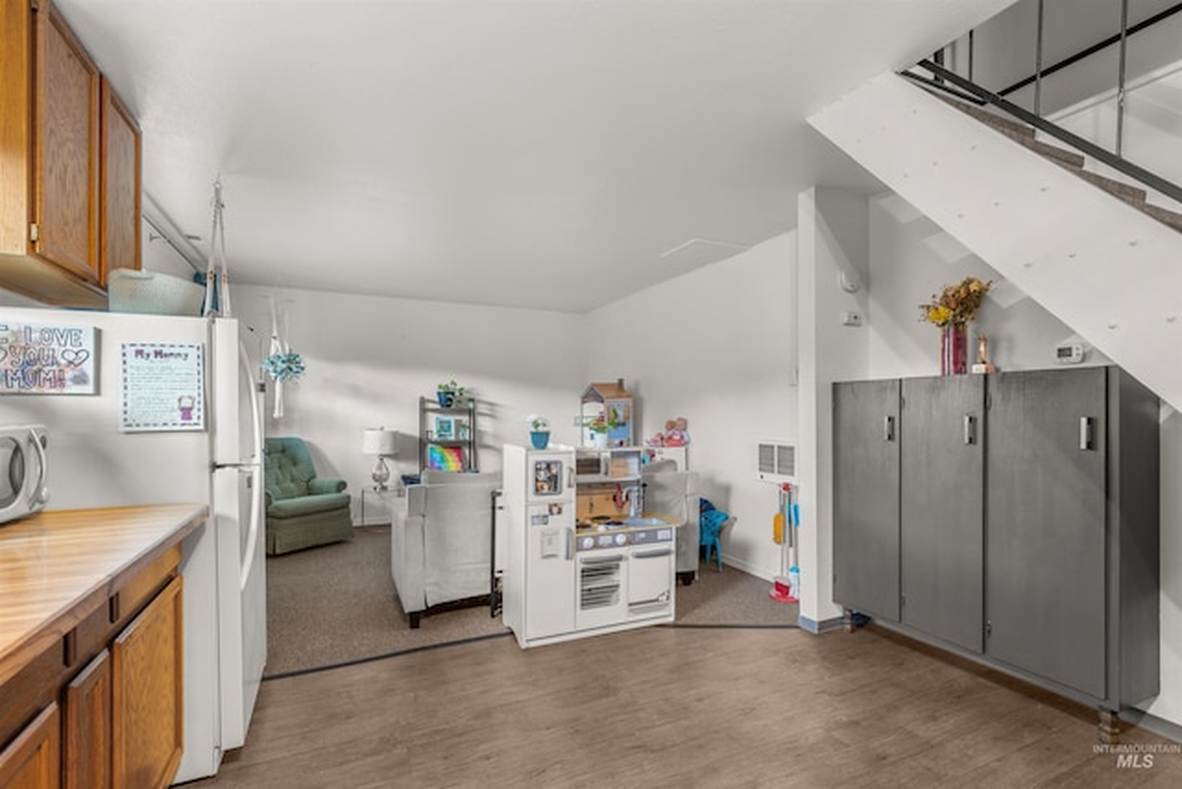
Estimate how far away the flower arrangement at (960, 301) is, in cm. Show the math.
Edges: (920, 316), (991, 286)
Actual span ≈ 39.8 cm
Apparent span = √((991 − 920)² + (316 − 286)²) = 77 px
Focal length ≈ 580 px
Distance = focal length × actual span ÷ apparent span = 580 × 39.8 ÷ 77 = 299.8 cm
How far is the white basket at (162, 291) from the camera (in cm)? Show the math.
Edges: (106, 290), (204, 296)
Actual span ≈ 37.0 cm
Apparent span = √((204 − 106)² + (296 − 290)²) = 98 px
Distance = focal length × actual span ÷ apparent span = 580 × 37.0 ÷ 98 = 219.0 cm
